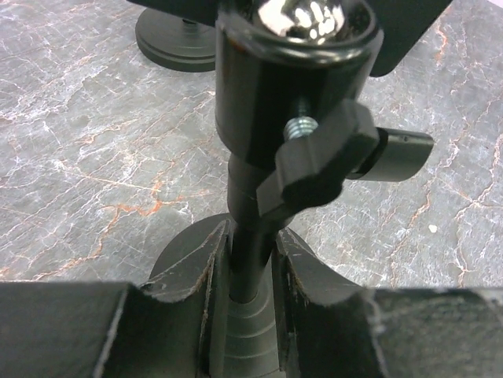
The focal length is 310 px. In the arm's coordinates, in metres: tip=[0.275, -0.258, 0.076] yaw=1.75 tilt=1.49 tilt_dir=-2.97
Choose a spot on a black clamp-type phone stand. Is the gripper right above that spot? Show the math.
Black clamp-type phone stand: at (238, 301)
Where the gripper would land: (252, 228)
Offset right in the image: about -0.002 m
Offset up in the image: about -0.023 m
Image right, in the arm's axes = (cos(yaw), sin(yaw)) = (cos(1.75), sin(1.75)) = (-0.178, 0.984)
Image up, in the arm's axes = (-sin(yaw), cos(yaw)) = (-0.984, -0.178)
Move = offset right * image right + offset up * image up = -0.002 * (-0.178, 0.984) + (-0.023) * (-0.984, -0.178) = (0.023, 0.002) m
Target = tip + move = (0.275, -0.258) + (0.023, 0.002) = (0.298, -0.256) m
Length of the move = sqrt(0.023^2 + 0.002^2) = 0.023 m
Lined up (within 0.02 m)? 0.023 >= 0.02, so no
